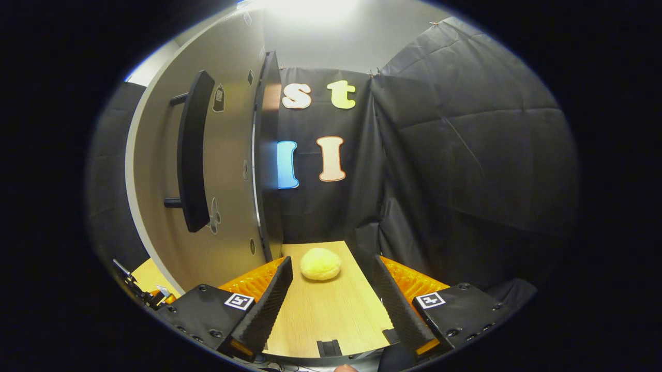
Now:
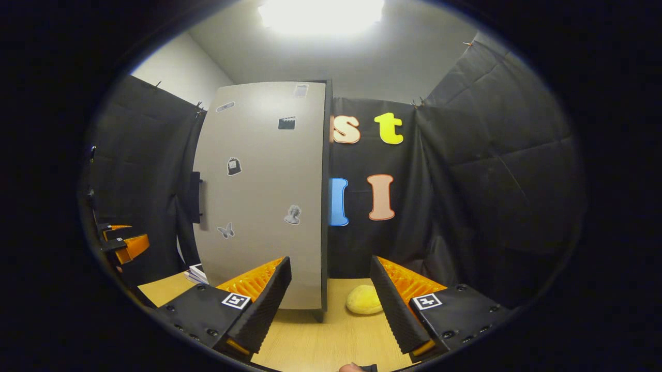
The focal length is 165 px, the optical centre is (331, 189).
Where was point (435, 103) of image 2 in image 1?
[389, 72]
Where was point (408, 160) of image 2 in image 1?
[360, 124]
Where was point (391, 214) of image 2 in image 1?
[342, 175]
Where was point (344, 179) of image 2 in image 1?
[293, 141]
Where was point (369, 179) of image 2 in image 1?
[318, 141]
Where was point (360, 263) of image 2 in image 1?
[313, 226]
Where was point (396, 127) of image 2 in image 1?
[349, 93]
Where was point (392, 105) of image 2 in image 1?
[347, 74]
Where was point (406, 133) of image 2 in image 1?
[359, 99]
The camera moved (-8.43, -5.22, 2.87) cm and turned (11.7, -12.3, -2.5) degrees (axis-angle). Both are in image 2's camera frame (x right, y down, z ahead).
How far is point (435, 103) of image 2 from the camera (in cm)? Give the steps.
In image 1: (389, 72)
Lens distortion: too large to triangulate
Depth ≈ 73.7 cm
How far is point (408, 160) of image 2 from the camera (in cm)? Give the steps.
In image 1: (360, 124)
Lens distortion: too large to triangulate
Depth ≈ 98.7 cm
